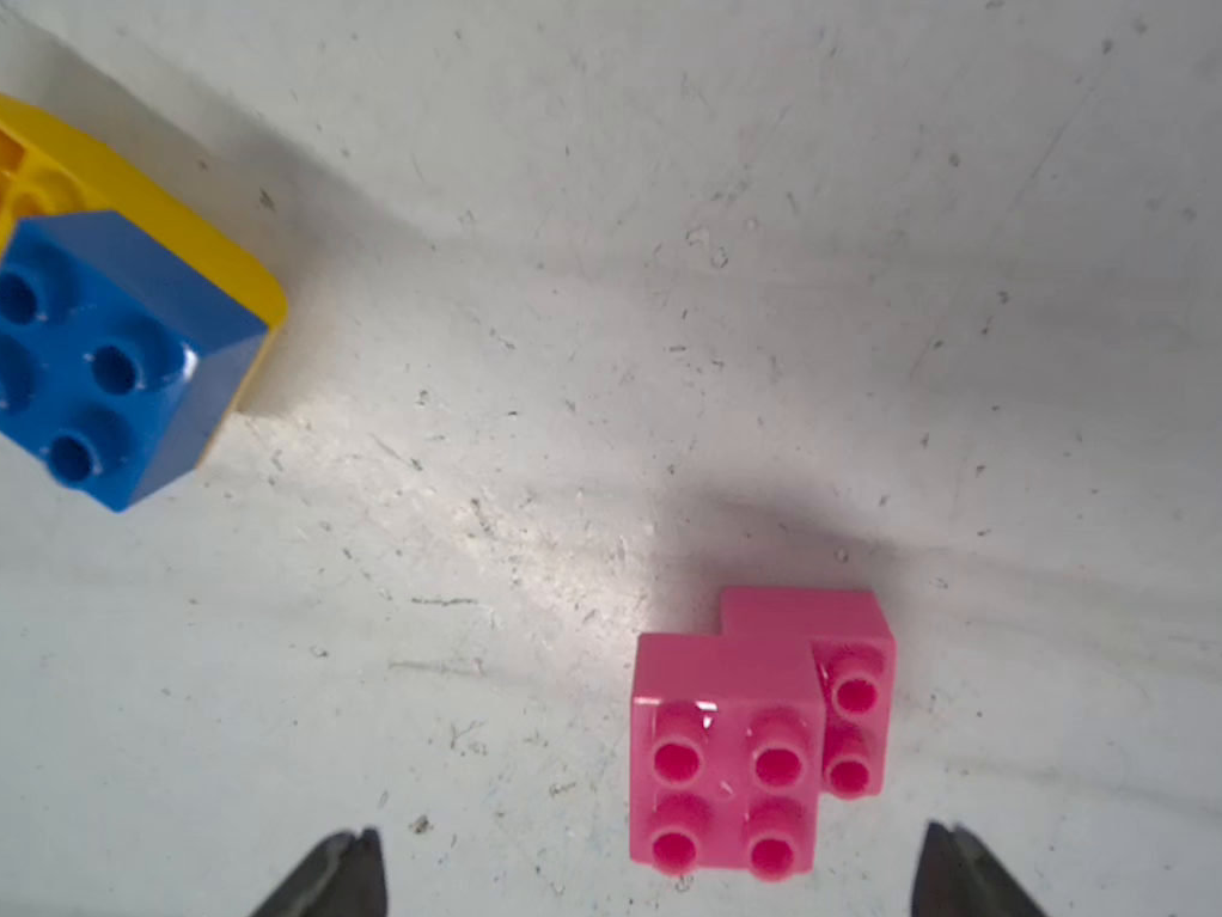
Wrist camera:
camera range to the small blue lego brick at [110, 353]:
12.0 cm.
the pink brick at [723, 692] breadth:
3.0 cm.
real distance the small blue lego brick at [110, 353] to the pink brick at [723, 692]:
10.6 cm.
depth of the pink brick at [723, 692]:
13.1 cm.
